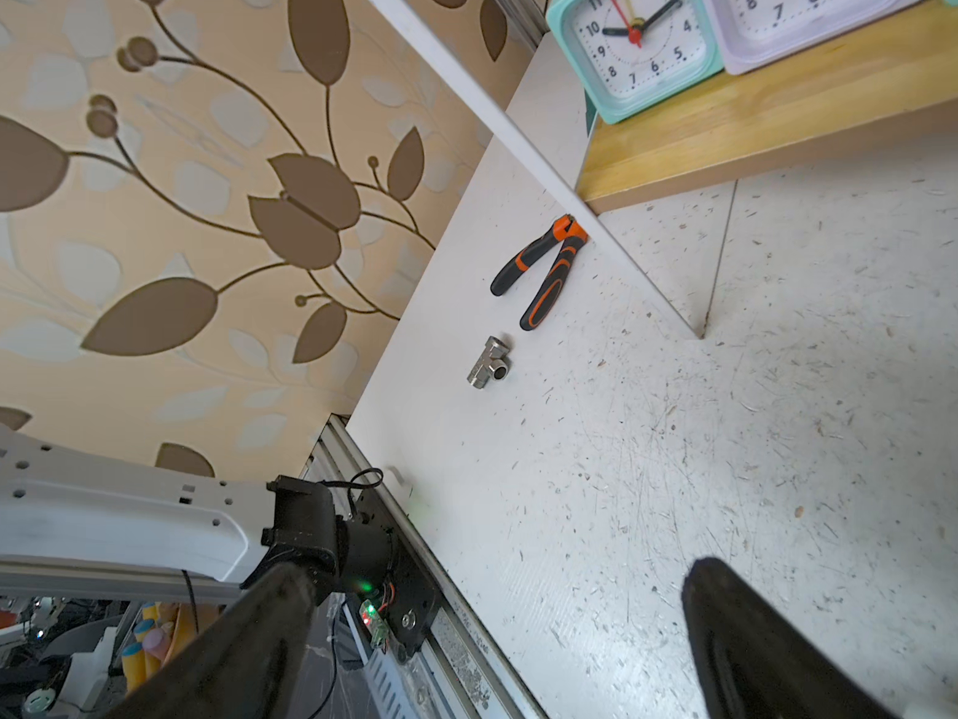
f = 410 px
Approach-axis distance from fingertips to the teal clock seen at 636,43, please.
The forward offset of the teal clock seen at 636,43 from the gripper's fingertips along the approach axis is 13.8 centimeters.
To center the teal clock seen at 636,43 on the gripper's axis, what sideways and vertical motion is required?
The sideways and vertical offset from the gripper's axis to the teal clock seen at 636,43 is 5.7 centimeters to the right and 11.8 centimeters up.
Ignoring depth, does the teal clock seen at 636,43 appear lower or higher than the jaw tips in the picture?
The teal clock seen at 636,43 is higher in the picture.
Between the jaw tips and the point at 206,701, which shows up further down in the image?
The point at 206,701 is further down in the image.
